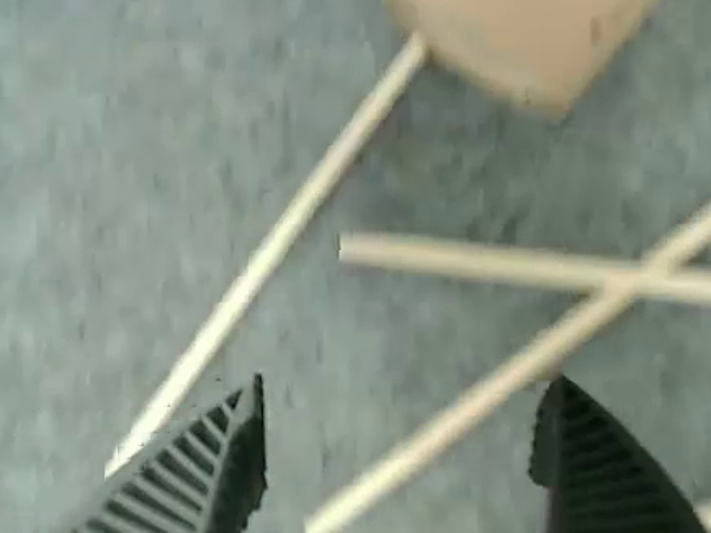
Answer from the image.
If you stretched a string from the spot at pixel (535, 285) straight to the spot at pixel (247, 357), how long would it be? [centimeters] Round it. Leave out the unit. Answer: 8
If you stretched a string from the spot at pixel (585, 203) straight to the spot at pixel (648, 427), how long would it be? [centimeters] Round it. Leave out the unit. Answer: 6
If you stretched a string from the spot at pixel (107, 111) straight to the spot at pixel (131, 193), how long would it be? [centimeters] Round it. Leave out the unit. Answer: 3
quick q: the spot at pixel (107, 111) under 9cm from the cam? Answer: No.
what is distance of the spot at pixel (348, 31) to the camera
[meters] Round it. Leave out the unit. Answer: 0.22
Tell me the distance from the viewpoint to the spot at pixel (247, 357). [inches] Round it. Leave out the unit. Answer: 8
